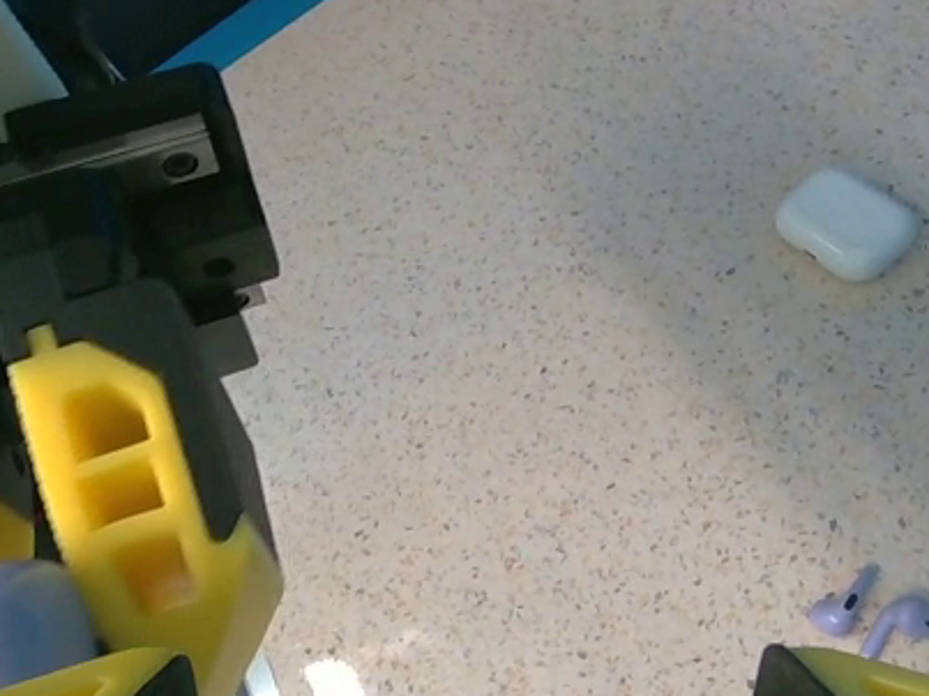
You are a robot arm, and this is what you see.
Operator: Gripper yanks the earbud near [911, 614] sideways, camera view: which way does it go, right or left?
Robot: Left
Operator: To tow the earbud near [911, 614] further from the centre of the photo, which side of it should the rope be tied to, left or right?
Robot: Right
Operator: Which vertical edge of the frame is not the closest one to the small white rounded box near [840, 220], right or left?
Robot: Left
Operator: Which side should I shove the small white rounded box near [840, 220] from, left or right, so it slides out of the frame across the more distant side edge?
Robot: Right
